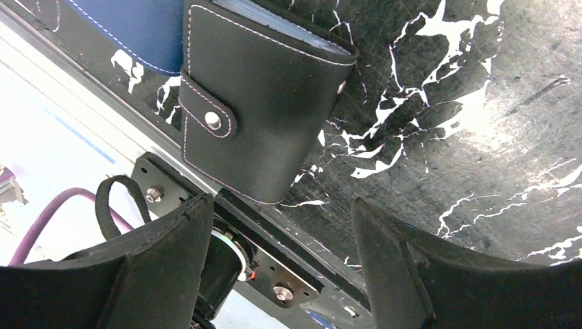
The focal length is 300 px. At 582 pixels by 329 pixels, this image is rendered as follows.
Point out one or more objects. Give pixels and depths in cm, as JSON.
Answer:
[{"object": "navy pouch", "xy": [137, 28], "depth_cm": 14.3}]

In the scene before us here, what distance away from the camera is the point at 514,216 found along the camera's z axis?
0.150m

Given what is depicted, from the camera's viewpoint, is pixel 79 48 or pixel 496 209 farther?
pixel 79 48

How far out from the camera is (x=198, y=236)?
0.416 ft

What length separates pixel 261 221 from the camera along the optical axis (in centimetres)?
25.5

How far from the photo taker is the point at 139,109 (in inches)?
8.52

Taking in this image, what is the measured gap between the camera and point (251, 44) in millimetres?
124

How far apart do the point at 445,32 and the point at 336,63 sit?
0.142 ft

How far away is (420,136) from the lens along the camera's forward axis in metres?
0.144

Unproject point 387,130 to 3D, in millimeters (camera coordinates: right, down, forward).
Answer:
(51, -19, 149)

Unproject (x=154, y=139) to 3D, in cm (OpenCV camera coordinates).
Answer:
(-10.4, -2.2, 23.5)

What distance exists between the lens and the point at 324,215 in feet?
0.677

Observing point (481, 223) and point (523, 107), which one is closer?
point (523, 107)

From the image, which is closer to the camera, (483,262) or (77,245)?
(483,262)

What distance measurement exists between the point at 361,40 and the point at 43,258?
2.547 feet

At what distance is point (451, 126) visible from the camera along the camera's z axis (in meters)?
0.136

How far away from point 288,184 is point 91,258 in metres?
0.117

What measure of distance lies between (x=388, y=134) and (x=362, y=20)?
0.056m
